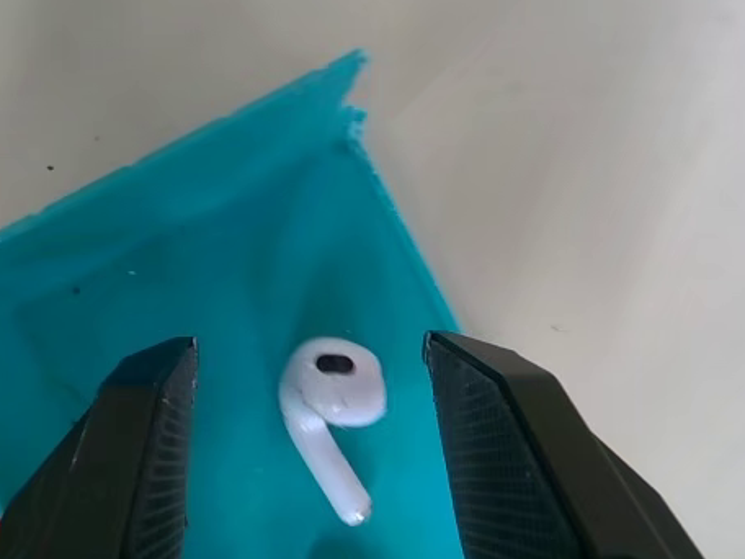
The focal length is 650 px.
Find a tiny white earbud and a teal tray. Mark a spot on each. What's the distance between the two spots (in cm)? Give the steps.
Tiny white earbud: pixel (330, 384), depth ~ 10.8 cm
Teal tray: pixel (254, 237), depth ~ 12.0 cm
Offset across the image ~ 2.9 cm
Depth offset = 12.0 - 10.8 = 1.2 cm
Straight-line distance = sqrt(offset across the image**2 + depth offset**2) = sqrt(2.9**2 + 1.2**2) = 3.1 cm
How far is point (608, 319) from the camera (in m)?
0.127
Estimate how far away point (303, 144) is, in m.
0.116
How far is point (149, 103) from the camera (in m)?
0.130
